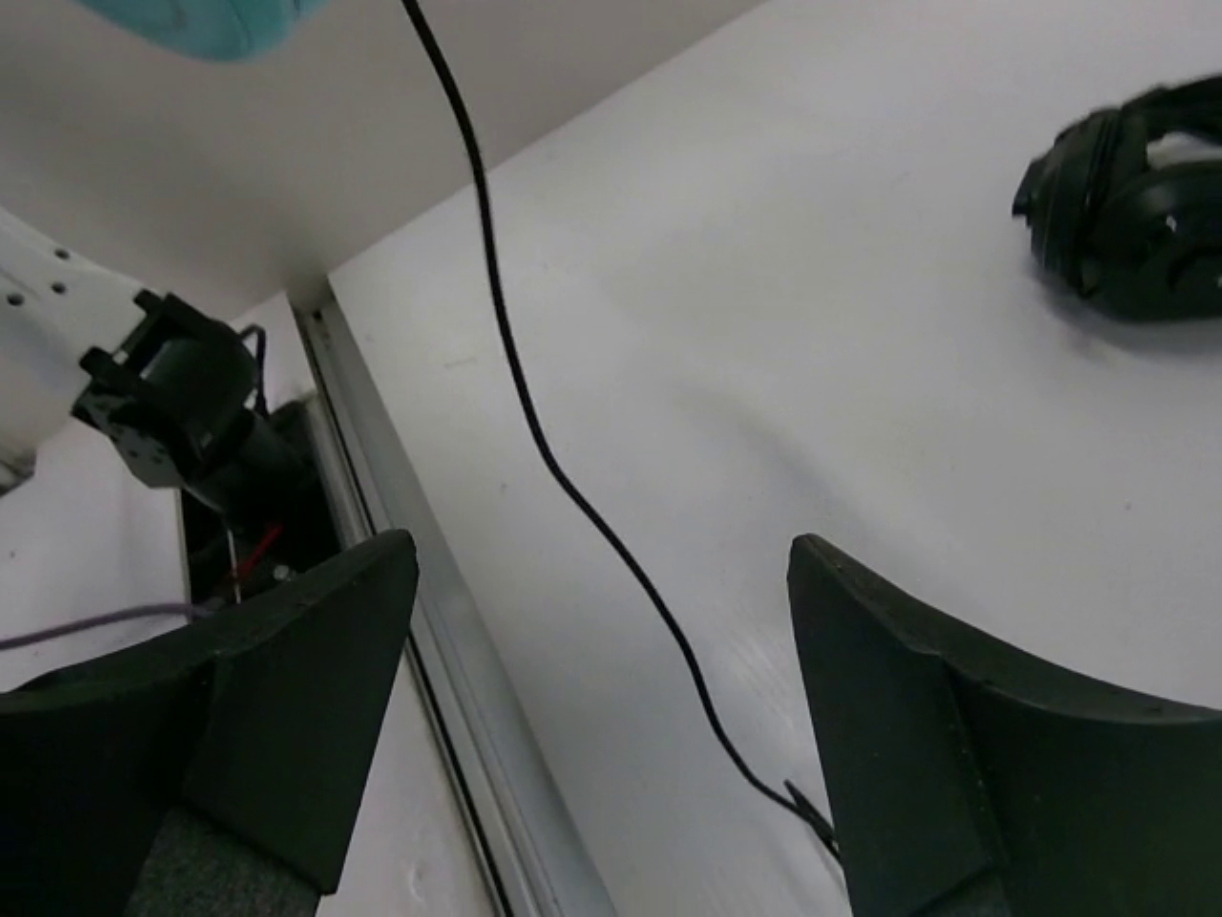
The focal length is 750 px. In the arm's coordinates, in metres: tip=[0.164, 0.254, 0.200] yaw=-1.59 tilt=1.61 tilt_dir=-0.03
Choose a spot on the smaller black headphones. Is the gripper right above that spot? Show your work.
Smaller black headphones: at (1127, 230)
Spot straight below the gripper: (794, 823)
Offset right in the image ≈ 0.191 m
Offset up in the image ≈ 0.209 m
Image right, in the arm's axes = (cos(yaw), sin(yaw)) = (cos(-1.59), sin(-1.59)) = (-0.019, -1.000)
Image up, in the arm's axes = (-sin(yaw), cos(yaw)) = (1.000, -0.019)
Move = offset right × image right + offset up × image up = 0.191 × (-0.019, -1.000) + 0.209 × (1.000, -0.019) = (0.205, -0.195) m
Goal = tip + move = (0.164, 0.254) + (0.205, -0.195) = (0.369, 0.059) m
Distance to move = √(0.205² + (-0.195)²) = 0.283 m
Lined up (within 0.02 m)? 0.283 ≥ 0.02, so no
